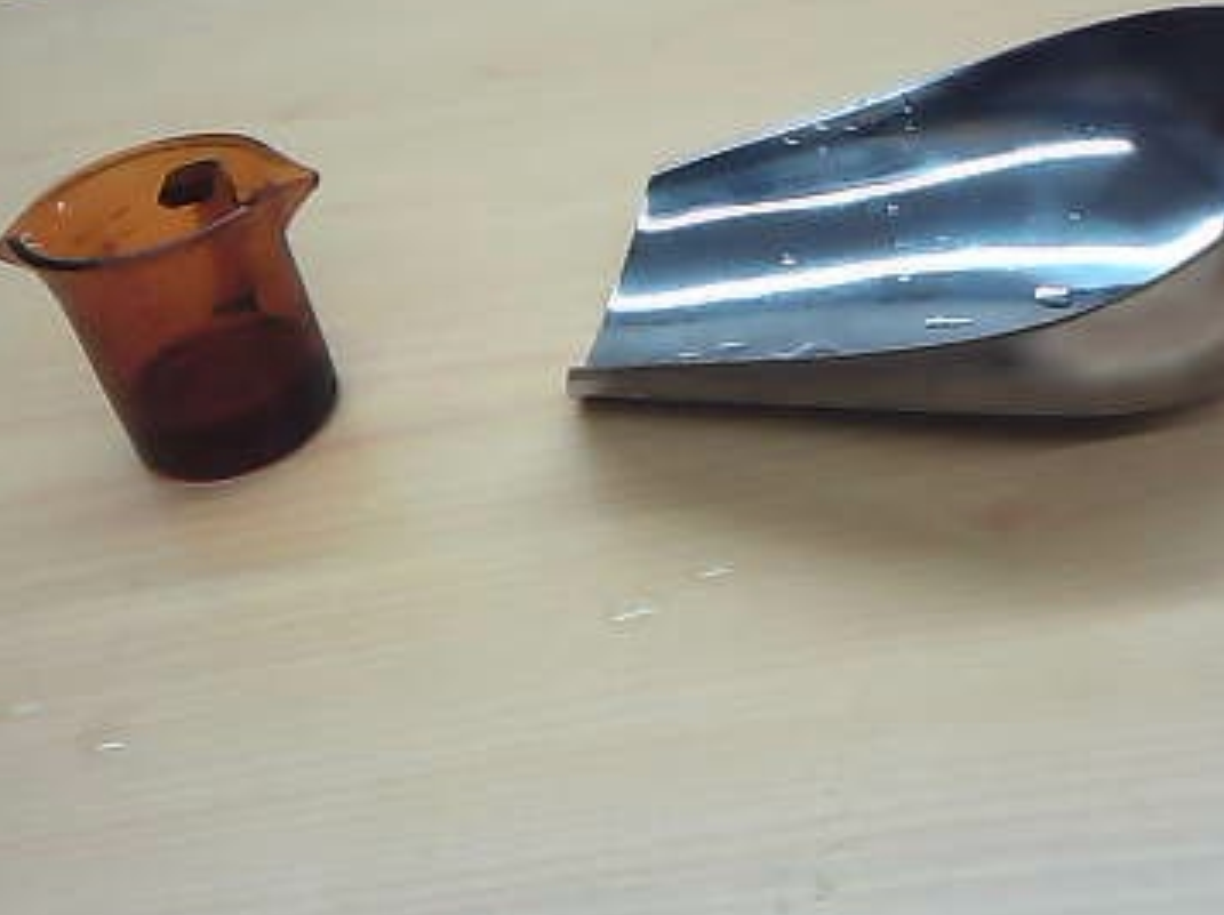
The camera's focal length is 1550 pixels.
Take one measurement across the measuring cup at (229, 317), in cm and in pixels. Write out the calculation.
Actual size ~ 8.1 cm
Endpoints: (111, 155), (315, 435)
Size in pixels = sqrt((315 - 111)**2 + (435 - 155)**2) = 346 px
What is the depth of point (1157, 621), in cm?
27.7
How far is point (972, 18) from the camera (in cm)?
48.7
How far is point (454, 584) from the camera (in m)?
0.32
